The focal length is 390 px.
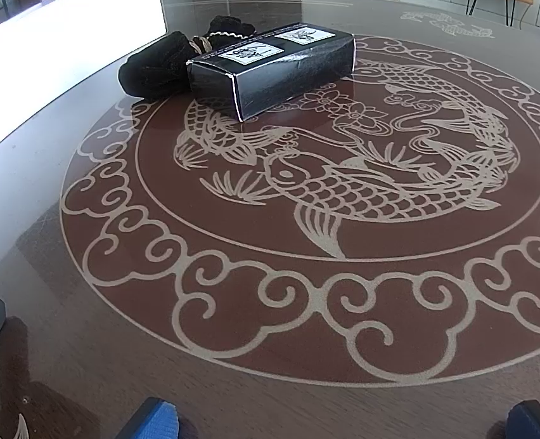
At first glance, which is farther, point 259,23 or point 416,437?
point 259,23

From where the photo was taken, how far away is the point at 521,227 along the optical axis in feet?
0.489

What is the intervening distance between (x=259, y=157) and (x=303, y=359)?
11.7 centimetres

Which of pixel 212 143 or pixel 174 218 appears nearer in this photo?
pixel 174 218

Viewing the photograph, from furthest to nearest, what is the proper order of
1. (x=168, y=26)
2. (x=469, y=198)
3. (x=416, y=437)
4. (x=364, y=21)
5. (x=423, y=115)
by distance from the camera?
1. (x=168, y=26)
2. (x=364, y=21)
3. (x=423, y=115)
4. (x=469, y=198)
5. (x=416, y=437)

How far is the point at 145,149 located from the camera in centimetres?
23.4

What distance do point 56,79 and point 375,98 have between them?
32.0cm

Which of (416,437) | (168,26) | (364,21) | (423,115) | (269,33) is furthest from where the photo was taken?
(168,26)

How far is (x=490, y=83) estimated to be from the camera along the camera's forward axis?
0.260m

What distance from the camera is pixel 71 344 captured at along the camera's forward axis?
13.9 cm

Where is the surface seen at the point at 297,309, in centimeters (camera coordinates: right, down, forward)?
(1.0, 3.2, 13.5)

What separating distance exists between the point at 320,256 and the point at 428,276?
0.043 meters

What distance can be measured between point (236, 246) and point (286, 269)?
0.025 m

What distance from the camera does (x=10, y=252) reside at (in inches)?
7.49

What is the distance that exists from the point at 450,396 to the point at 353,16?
0.431 m

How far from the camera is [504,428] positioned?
9.1cm

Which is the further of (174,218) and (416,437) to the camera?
(174,218)

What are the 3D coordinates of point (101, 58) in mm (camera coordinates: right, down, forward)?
(-193, -186, 386)

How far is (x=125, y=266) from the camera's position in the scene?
164 millimetres

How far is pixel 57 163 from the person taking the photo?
0.248m

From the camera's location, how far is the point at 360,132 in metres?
0.213

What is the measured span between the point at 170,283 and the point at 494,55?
1.145ft

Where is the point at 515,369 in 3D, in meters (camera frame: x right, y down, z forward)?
(0.081, 0.048, 0.104)
